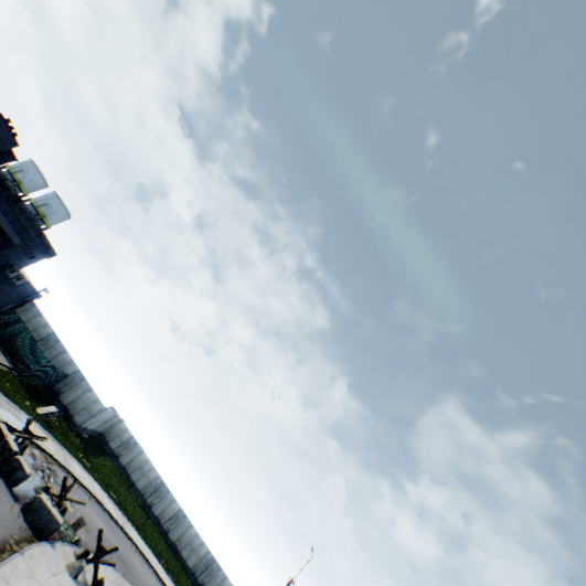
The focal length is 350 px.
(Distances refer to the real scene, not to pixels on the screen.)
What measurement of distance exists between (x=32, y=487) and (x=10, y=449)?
3.18 meters

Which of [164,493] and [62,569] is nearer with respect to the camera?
[62,569]

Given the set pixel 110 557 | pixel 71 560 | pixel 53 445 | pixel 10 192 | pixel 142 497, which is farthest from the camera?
pixel 142 497

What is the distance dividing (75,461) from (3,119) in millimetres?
24945

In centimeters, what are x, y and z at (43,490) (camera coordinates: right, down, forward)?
(-1320, 1045, 1773)

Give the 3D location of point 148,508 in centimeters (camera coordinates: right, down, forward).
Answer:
(-1805, 2670, 4196)

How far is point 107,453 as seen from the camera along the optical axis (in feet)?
140

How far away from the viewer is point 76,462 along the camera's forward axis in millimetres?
27182

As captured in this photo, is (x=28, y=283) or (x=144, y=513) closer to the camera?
(x=28, y=283)

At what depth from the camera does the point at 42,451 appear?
2224 centimetres

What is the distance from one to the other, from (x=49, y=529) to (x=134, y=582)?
36.9 feet

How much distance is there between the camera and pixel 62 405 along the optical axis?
33.4 meters

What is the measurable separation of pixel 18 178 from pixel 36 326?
25288mm

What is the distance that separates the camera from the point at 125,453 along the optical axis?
4367 cm

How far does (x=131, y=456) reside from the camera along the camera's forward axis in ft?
144

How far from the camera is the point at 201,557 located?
41527mm

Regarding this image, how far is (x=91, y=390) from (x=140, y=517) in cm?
1449

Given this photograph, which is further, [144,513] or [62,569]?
[144,513]

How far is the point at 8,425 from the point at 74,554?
828cm

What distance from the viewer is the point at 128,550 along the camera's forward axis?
25944 millimetres

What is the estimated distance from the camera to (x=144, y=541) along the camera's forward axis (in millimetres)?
31209

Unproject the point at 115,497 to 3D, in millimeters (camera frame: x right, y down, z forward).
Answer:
(-17324, 19831, 32779)

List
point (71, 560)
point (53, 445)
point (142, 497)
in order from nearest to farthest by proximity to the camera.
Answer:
point (71, 560), point (53, 445), point (142, 497)
